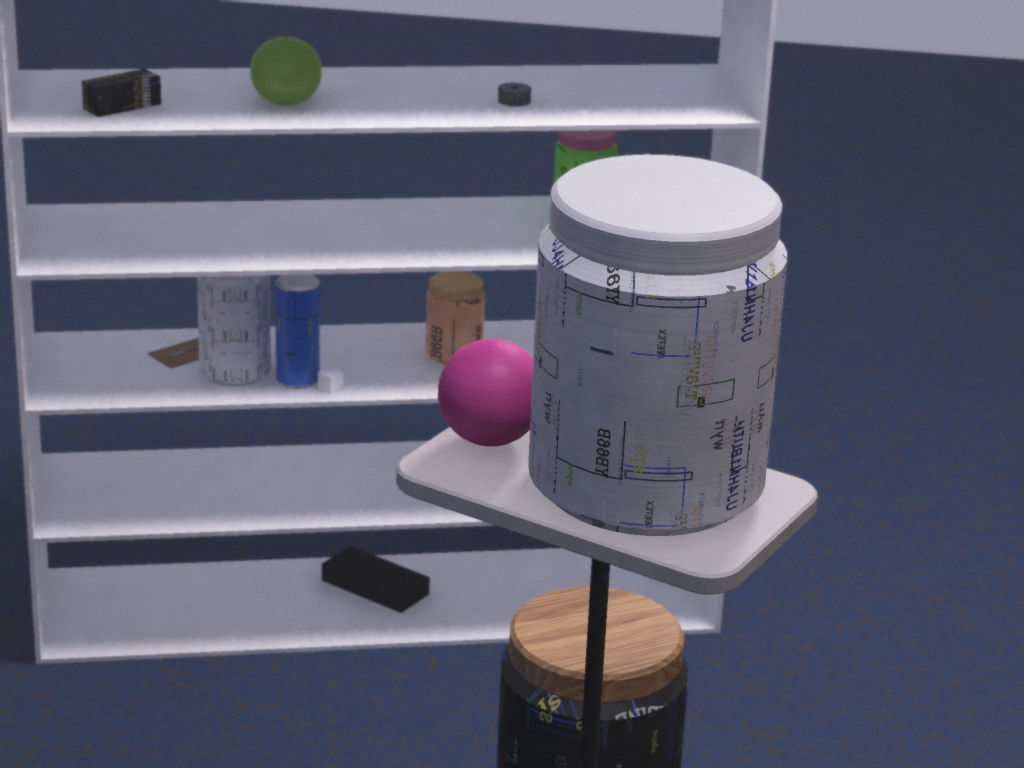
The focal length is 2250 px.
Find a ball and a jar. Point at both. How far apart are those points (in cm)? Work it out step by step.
Ball: at (487, 392), depth ~ 81.5 cm
Jar: at (557, 684), depth ~ 97.9 cm
Offset across the image ~ 13.1 cm
Depth offset = 97.9 - 81.5 = 16.4 cm
Total distance = sqrt(offset across the image**2 + depth offset**2) = sqrt(13.1**2 + 16.4**2) = 21.0 cm
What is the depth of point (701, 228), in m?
0.738
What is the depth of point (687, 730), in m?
2.711
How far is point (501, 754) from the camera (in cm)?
102.2
